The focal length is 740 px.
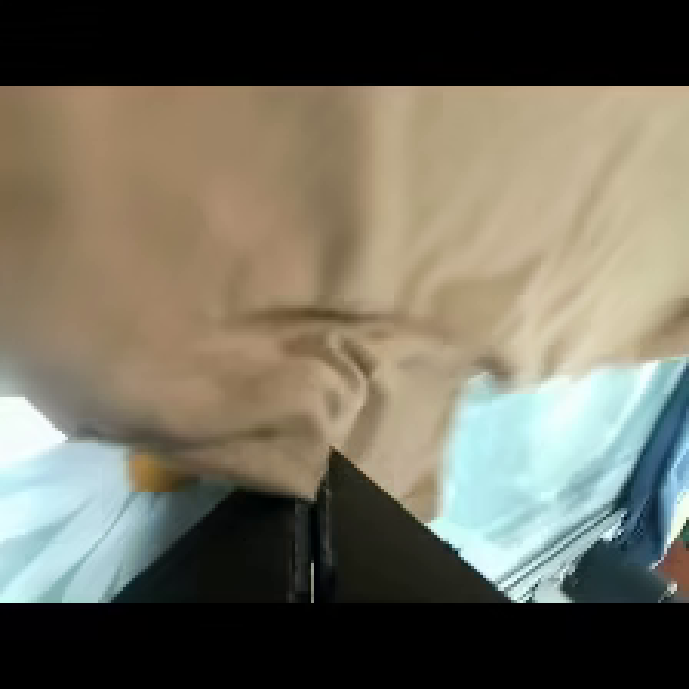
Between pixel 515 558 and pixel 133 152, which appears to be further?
pixel 515 558

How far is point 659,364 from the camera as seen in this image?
624mm

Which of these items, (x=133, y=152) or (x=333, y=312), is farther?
(x=333, y=312)

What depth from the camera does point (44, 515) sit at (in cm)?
18.3

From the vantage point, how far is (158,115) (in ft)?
0.51

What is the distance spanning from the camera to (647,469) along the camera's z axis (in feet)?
2.48

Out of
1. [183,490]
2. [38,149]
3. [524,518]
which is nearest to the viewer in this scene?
[38,149]

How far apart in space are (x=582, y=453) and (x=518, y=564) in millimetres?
99

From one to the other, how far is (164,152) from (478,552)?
1.262ft

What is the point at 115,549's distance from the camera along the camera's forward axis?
20.9 cm

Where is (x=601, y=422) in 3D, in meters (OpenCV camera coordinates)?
(0.215, 0.051, 0.567)

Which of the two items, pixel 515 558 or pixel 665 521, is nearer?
pixel 515 558

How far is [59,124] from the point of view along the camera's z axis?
0.14m

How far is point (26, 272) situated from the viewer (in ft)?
0.48

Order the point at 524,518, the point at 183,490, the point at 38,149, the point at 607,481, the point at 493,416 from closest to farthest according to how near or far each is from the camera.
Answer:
the point at 38,149, the point at 183,490, the point at 493,416, the point at 524,518, the point at 607,481

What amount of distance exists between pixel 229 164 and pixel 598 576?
59.5 centimetres

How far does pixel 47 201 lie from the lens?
0.473 ft

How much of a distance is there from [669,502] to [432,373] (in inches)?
23.25

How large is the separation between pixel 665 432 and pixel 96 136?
0.71 meters

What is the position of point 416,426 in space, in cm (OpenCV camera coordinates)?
(4.0, 2.9, 30.6)

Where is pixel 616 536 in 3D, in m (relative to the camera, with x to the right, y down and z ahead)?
(0.303, 0.185, 0.756)

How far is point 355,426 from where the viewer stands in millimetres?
267

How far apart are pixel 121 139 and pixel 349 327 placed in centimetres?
10.5
